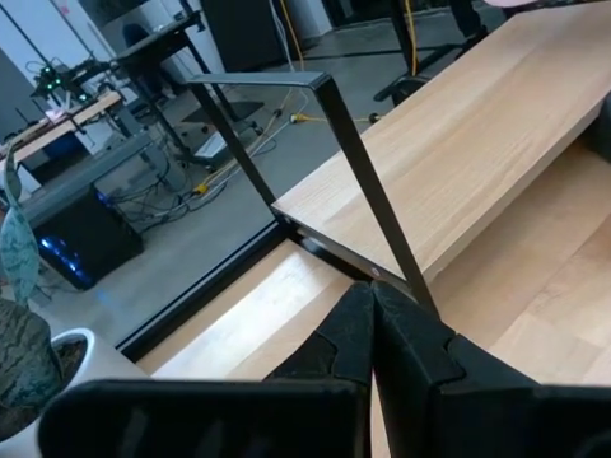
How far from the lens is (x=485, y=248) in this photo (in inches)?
11.93

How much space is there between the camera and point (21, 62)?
3400 mm

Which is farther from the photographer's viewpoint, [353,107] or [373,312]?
[353,107]

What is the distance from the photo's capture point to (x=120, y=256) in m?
2.67

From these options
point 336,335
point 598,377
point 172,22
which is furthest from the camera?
point 172,22

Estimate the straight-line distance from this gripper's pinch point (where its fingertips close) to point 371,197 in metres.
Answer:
0.11

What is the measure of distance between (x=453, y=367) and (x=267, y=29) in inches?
197.66

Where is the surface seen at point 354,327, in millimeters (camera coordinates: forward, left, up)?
(76, -9, -18)

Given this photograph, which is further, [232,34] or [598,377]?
[232,34]

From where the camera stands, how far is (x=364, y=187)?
8.23 inches

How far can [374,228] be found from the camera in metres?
0.30

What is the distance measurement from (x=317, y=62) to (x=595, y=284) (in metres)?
4.54

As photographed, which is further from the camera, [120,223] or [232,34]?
[232,34]

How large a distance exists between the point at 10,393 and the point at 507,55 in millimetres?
517

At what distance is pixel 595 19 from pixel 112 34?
377.6 centimetres

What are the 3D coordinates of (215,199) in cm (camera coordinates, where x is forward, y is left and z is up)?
(285.5, 61.0, 20.4)

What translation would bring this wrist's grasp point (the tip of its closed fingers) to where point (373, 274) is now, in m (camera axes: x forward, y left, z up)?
(0.193, -0.036, -0.013)

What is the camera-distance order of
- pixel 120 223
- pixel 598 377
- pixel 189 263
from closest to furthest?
pixel 598 377, pixel 189 263, pixel 120 223

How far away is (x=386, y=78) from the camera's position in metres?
3.17

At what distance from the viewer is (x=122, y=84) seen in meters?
3.15

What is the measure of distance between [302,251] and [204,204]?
258.2cm

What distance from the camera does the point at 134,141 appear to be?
285.0 centimetres

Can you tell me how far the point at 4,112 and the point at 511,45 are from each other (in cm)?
407.4

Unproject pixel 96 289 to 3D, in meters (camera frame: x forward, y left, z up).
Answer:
(2.597, 1.294, -0.375)

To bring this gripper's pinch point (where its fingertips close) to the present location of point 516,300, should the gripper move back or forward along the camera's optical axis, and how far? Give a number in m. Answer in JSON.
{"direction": "forward", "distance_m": 0.150}

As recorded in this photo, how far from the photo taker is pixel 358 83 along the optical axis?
3372 mm

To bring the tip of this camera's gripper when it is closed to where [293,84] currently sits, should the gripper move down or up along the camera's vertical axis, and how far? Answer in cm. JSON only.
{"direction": "up", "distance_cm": 8.8}
